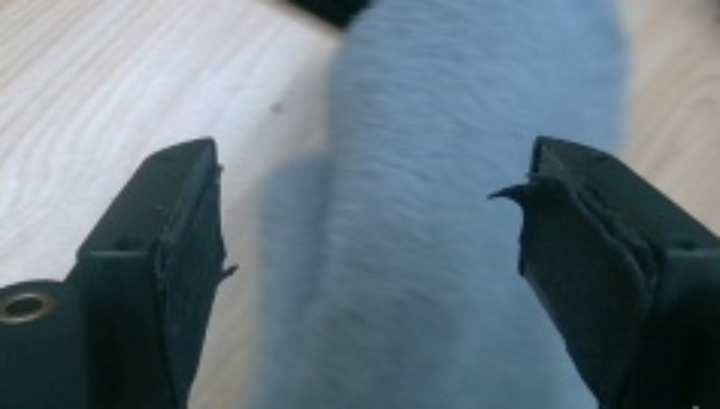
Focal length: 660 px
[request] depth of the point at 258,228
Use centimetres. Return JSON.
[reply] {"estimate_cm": 21.0}
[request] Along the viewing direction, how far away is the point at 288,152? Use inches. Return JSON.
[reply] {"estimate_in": 8.7}
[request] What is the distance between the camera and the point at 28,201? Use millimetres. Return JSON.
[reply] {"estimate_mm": 203}
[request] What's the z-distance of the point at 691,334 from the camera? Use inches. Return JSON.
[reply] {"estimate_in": 3.1}
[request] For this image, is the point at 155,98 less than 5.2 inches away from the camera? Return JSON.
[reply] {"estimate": false}
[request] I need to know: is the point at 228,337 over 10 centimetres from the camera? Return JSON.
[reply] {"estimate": true}
